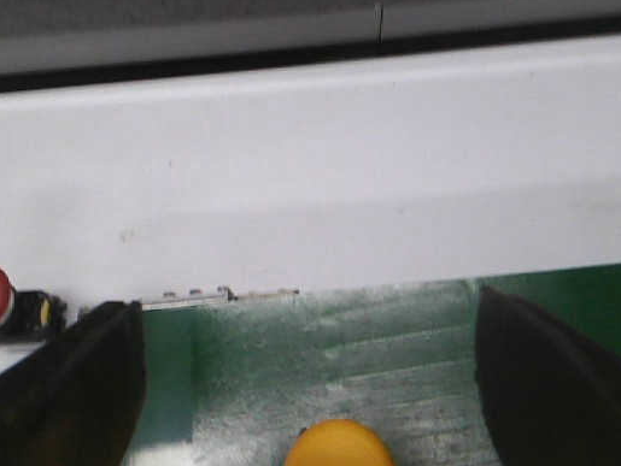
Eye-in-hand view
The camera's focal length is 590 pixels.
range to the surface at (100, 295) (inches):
15
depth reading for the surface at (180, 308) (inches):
12
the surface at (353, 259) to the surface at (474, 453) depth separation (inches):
4
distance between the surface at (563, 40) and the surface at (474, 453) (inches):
12
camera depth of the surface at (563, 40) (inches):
17
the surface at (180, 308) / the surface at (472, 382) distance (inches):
6
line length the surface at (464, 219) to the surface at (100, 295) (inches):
9
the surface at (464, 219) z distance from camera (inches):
15
